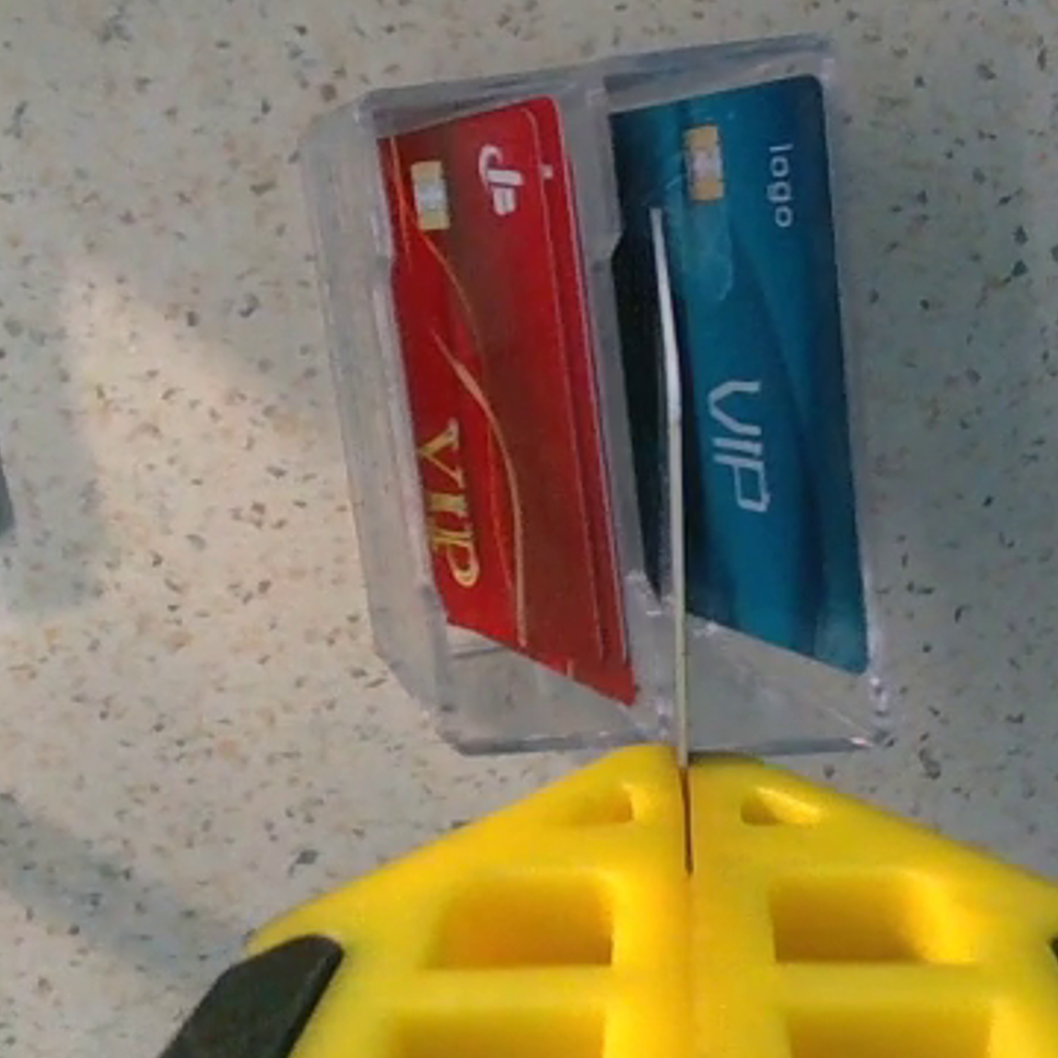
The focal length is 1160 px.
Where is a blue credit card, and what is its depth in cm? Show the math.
Location: (733, 163)
Edge pixels: (712, 96), (756, 635)
Span in pixels = sqrt((756 - 712)^2 + (635 - 96)^2) = 541 px
True span ≈ 7.8 cm
Depth = focal length * true span / span in pixels = 1160 * 7.8 / 541 = 16.7 cm
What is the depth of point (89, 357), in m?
0.21
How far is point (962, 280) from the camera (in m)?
0.23
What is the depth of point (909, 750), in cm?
23.9
